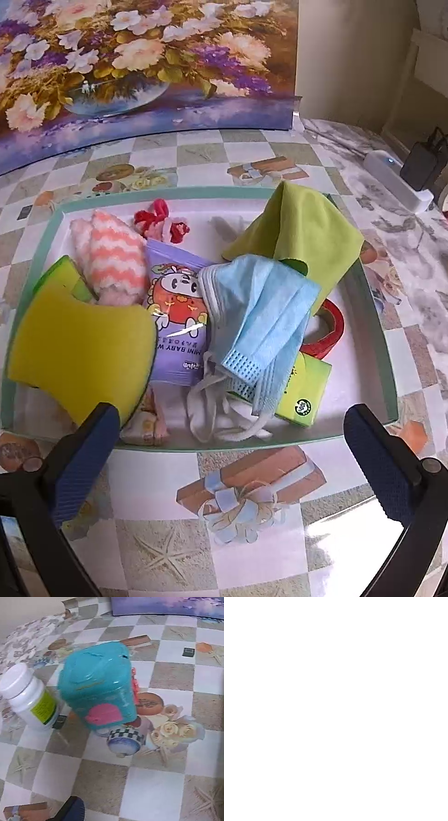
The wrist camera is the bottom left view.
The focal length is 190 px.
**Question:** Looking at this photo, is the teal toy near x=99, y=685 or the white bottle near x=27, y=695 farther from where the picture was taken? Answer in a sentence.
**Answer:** From the camera's viewpoint, the farther of the teal toy near x=99, y=685 and the white bottle near x=27, y=695 is the white bottle.

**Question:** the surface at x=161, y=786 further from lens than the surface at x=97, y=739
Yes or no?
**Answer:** No.

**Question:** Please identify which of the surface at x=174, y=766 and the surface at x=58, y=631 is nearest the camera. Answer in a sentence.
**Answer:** Of the surface at x=58, y=631 and the surface at x=174, y=766, the one nearer the lens is the surface at x=174, y=766.

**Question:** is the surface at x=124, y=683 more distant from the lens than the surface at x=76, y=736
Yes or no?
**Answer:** No.

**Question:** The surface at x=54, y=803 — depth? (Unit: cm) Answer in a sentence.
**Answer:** The surface at x=54, y=803 sits 21.8 cm from the camera.

